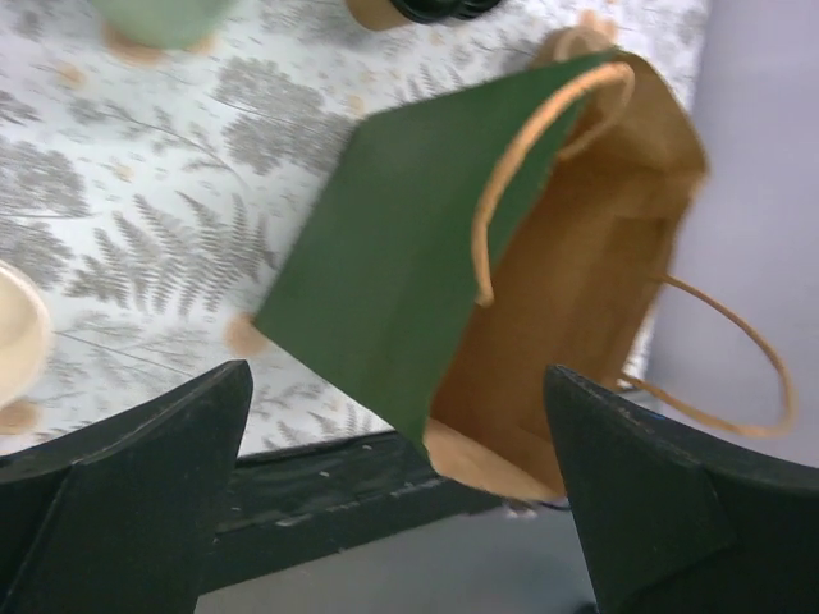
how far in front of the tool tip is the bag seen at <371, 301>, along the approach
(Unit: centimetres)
11.3 cm

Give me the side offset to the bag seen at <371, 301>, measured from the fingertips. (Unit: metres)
0.016 m left

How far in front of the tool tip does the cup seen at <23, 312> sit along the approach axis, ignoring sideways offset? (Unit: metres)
0.124 m

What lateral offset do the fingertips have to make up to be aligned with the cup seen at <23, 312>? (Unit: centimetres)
24.6 cm left

